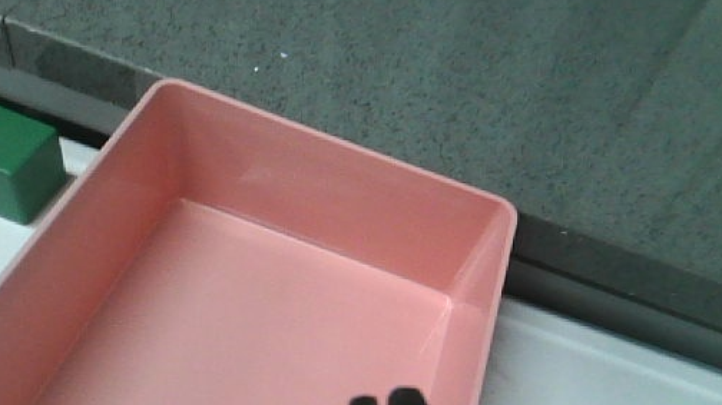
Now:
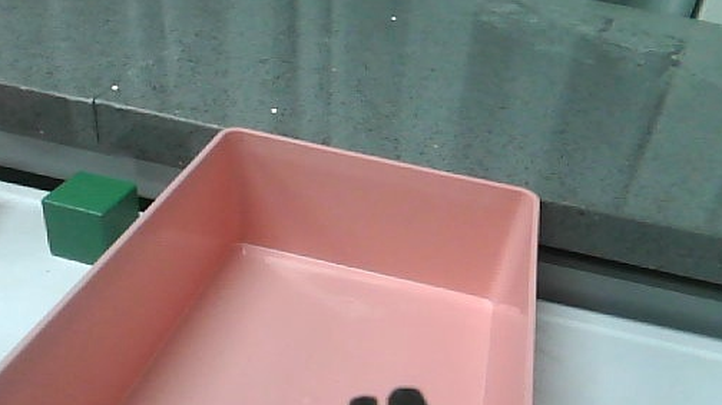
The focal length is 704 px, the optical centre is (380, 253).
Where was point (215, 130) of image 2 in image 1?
[150, 78]
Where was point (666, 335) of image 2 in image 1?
[632, 351]
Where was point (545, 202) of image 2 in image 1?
[524, 215]
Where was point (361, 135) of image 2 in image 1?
[327, 94]
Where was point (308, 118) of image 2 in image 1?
[267, 60]
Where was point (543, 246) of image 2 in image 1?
[515, 256]
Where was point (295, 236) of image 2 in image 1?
[242, 203]
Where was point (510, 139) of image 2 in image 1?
[504, 109]
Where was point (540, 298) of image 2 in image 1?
[506, 293]
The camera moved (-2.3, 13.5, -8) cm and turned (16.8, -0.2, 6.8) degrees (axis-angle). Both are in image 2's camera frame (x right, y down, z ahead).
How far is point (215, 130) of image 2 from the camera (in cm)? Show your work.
Same point in image 1: (150, 78)
Lens distortion: small
Corrected for the turn = (150, 78) rotated by (-16.8, 0.2, -6.8) degrees = (151, 315)
Parallax in y = 315 - 130 = 185 px
Pixels from centre = 315 - 253 = 62 px
Depth = (focal length * move down - pixels from centre * move ahead) / parallax = (704 * 13.5 - 62 * (-8)) / 185 = (9504 - (-496)) / 185 = 10000 / 185 = 54.1 cm
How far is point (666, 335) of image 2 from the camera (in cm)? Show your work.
Same point in image 1: (632, 351)
Lens distortion: small
Corrected for the turn = (632, 351) rotated by (-16.8, 0.2, -6.8) degrees = (680, 542)
Parallax in y = 542 - 335 = 207 px
Pixels from centre = 542 - 253 = 289 px
Depth = (focal length * move down - pixels from centre * move ahead) / parallax = (704 * 13.5 - 289 * (-8)) / 207 = (9504 - (-2312)) / 207 = 11816 / 207 = 57.1 cm
